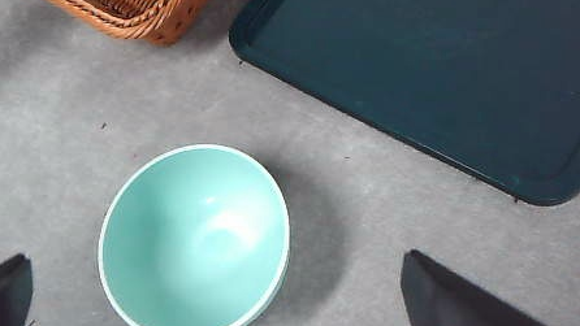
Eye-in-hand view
How much space is there between your fingertips and the dark tray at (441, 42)?
1) 72.9 cm
2) 33.6 cm
2) 33.6 cm
Horizontal alignment with the teal bowl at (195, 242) requires moving which way, left or right?
1) left
2) right
1) left
How far forward, along the gripper's axis, is the teal bowl from the tips of the jaws?
1) 12.3 cm
2) 24.2 cm
2) 24.2 cm
